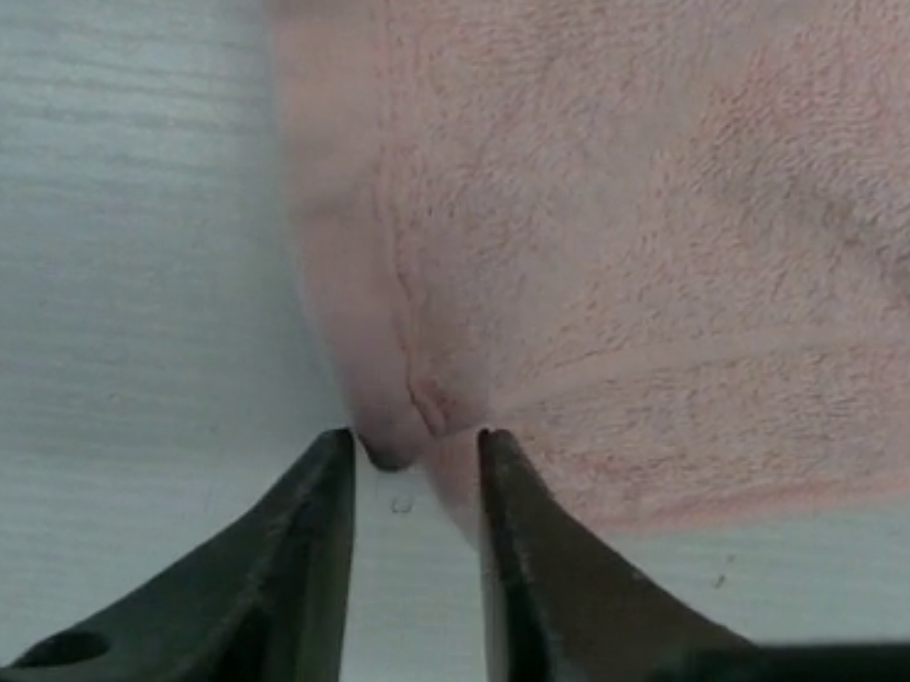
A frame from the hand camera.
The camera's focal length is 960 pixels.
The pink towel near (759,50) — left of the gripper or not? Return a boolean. false
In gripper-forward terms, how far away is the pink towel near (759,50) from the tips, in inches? 1.5
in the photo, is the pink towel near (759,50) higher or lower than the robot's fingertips higher
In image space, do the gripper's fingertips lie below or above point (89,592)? above
